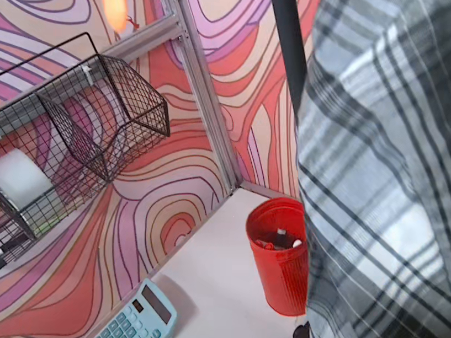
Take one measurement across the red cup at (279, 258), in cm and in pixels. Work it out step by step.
Actual size ~ 18.1 cm
Edge pixels: (271, 200), (287, 315)
Apparent size = sqrt((287 - 271)**2 + (315 - 200)**2) = 116 px
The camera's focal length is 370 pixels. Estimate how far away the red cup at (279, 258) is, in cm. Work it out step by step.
Depth = focal length * actual size / apparent size = 370 * 18.1 / 116 = 57.7 cm
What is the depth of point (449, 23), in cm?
12.2
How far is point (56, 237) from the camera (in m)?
0.654
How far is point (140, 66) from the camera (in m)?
0.702
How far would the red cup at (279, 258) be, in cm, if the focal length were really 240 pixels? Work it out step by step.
Depth = focal length * actual size / apparent size = 240 * 18.1 / 116 = 37.4 cm
